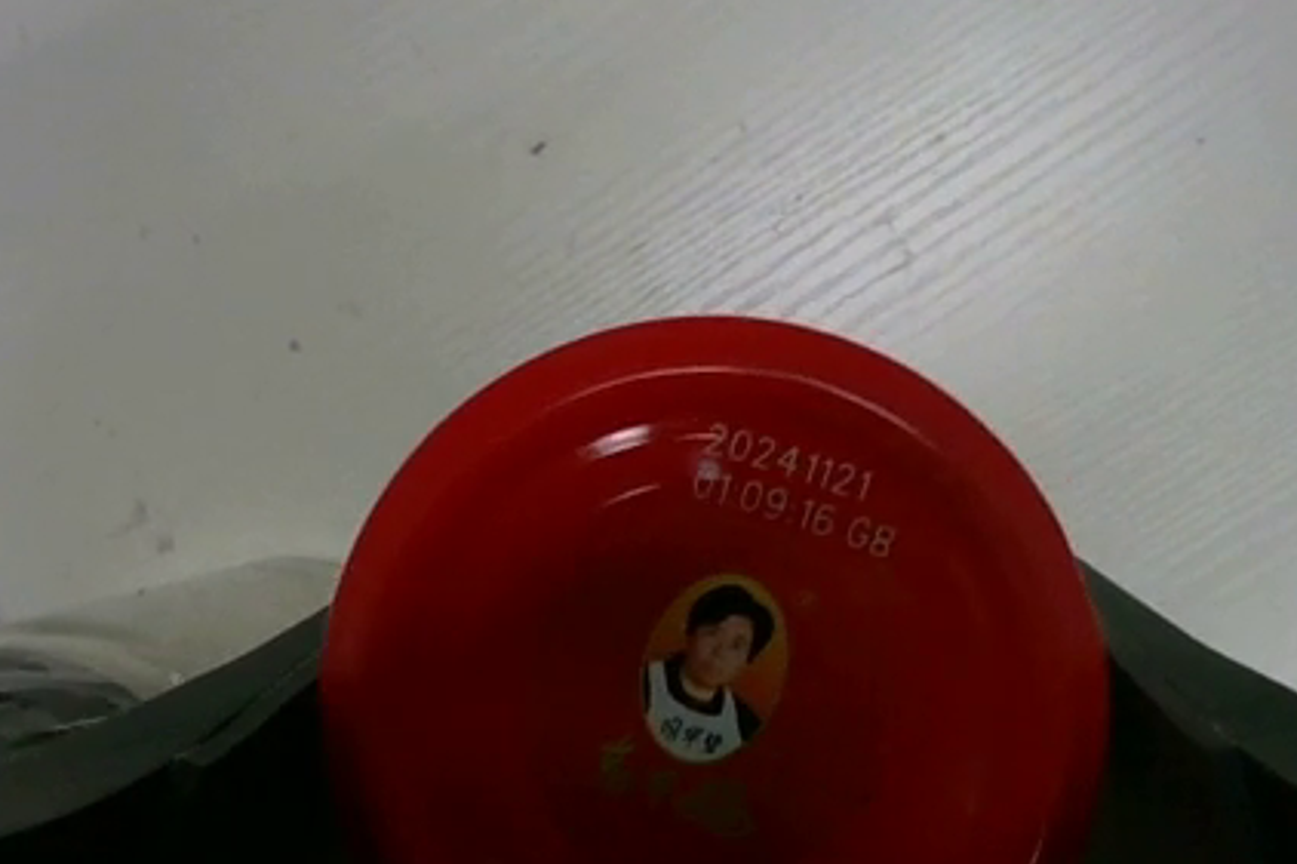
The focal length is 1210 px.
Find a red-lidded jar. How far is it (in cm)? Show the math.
Position in the image: (714, 677)
Edge pixels: (353, 830), (1079, 588)
Apparent size = √((1079 − 353)² + (830 − 588)²) = 765 px
Real size ≈ 6.2 cm
Distance = focal length × real size ÷ apparent size = 1210 × 6.2 ÷ 765 = 9.8 cm
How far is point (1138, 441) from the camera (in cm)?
23.5
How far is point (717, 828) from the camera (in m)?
0.098
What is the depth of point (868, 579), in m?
0.098
